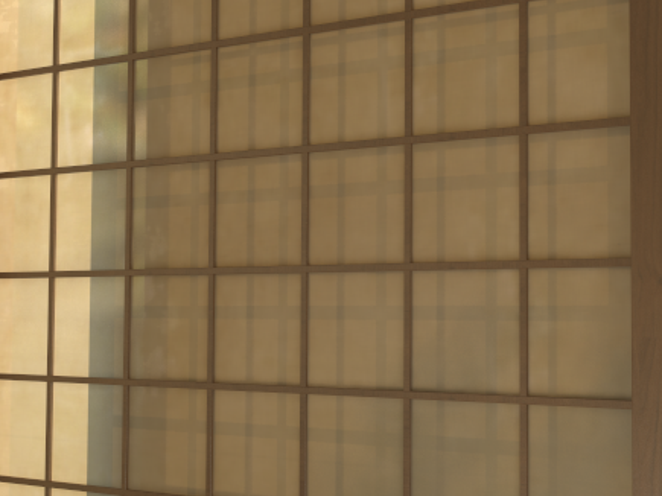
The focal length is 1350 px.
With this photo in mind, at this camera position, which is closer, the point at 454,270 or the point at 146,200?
the point at 454,270

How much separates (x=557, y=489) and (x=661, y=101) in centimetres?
72

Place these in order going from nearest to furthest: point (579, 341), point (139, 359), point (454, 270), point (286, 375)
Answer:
point (579, 341), point (454, 270), point (286, 375), point (139, 359)

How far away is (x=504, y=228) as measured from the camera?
253 cm

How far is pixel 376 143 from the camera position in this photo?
2.70m

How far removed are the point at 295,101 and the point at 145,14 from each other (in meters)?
0.50

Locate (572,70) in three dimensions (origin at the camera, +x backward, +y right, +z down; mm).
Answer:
(-2458, 441, -323)

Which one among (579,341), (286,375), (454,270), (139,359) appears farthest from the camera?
(139,359)

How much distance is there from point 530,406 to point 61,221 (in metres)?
1.32

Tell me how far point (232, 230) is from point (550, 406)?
2.75 feet

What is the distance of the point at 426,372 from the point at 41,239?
3.74 ft

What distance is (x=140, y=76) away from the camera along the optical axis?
3.11 meters

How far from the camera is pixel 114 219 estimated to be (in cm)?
314

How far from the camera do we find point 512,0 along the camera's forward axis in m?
2.53

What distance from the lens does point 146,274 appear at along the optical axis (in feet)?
10.0

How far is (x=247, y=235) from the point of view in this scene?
2896mm

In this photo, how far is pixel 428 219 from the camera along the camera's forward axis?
2628mm

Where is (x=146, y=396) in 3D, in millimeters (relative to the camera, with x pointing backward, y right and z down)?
(-3050, -415, 335)

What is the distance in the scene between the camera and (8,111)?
11.1 ft

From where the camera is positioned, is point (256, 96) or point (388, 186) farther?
point (256, 96)

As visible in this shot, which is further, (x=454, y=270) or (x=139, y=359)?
(x=139, y=359)

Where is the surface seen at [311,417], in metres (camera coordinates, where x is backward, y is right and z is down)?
(-2.77, -0.04, 0.35)

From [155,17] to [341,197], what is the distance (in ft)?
2.25
